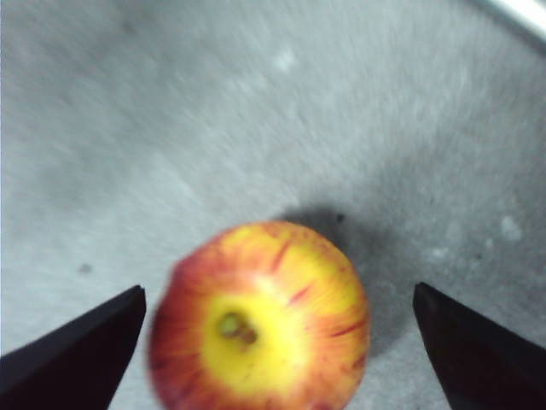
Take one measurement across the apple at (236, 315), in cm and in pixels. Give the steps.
Real size ≈ 6.1 cm
Edges: (155, 315), (368, 315)
Apparent size = 368 - 155 = 213 px
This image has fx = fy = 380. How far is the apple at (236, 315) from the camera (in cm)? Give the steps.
Depth = focal length × real size / apparent size = 380 × 6.1 / 213 = 10.9 cm
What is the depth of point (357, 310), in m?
0.107
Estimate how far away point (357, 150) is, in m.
0.169
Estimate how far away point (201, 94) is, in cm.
18.3
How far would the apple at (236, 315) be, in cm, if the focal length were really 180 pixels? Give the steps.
Depth = focal length × real size / apparent size = 180 × 6.1 / 213 = 5.2 cm
